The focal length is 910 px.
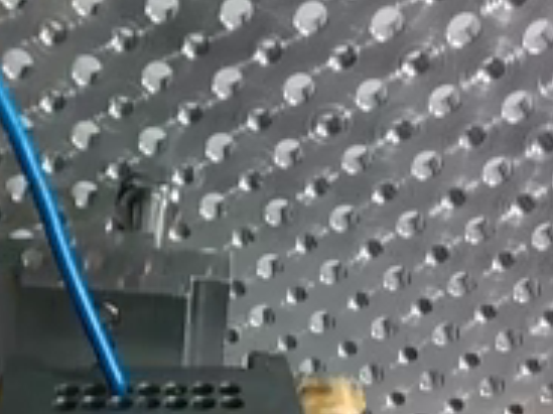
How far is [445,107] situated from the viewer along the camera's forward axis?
268 millimetres

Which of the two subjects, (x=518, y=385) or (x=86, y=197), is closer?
(x=86, y=197)

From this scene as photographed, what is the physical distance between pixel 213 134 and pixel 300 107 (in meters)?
0.026

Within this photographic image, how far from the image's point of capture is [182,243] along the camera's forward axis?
28.8 centimetres

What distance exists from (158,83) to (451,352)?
0.135 m

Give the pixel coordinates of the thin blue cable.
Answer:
(10, 128)

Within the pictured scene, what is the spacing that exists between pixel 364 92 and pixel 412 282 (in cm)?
6.8

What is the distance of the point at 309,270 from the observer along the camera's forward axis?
0.965 ft

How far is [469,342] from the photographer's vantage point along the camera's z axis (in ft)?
1.021

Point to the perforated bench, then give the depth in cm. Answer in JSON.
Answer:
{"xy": [478, 116], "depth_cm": 27.0}

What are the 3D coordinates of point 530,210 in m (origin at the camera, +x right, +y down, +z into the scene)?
(0.074, 0.001, 0.286)

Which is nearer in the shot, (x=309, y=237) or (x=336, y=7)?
(x=336, y=7)

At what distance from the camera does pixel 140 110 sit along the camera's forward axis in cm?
26.4

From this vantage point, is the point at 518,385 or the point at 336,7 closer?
the point at 336,7

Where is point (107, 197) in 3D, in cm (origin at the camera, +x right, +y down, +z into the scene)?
(-5.2, -0.3, 27.8)

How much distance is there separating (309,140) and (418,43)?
0.129 ft

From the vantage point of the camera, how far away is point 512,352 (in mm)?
313

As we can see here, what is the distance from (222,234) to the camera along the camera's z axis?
287 mm

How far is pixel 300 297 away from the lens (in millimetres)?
301
